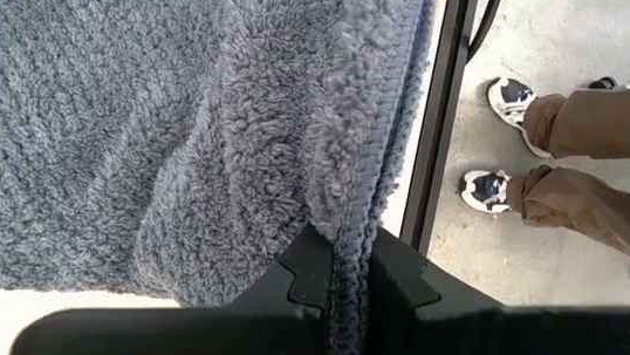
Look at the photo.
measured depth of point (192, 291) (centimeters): 14.2
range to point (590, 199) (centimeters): 78.8
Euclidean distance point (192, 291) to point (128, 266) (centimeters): 4.2
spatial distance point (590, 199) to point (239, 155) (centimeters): 89.1
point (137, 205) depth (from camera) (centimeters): 16.4
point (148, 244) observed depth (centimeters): 15.3
